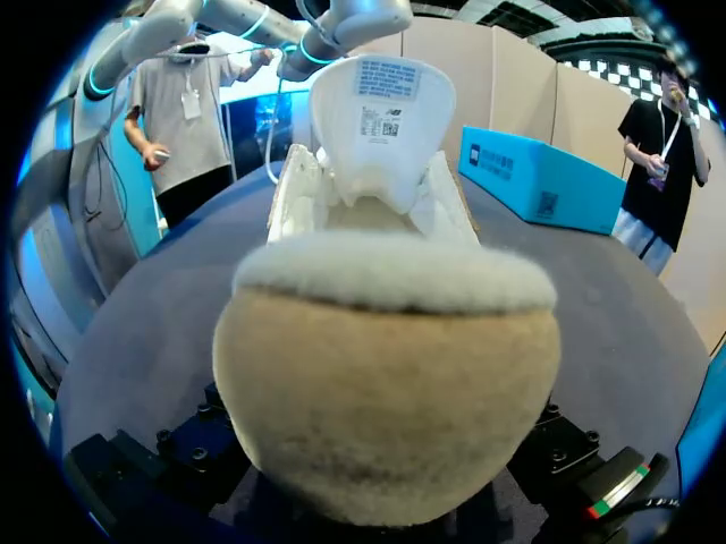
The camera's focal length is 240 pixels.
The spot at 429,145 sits 5 inches from the camera.
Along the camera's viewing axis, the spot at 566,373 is 5 inches out.
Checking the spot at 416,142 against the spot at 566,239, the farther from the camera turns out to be the spot at 566,239.
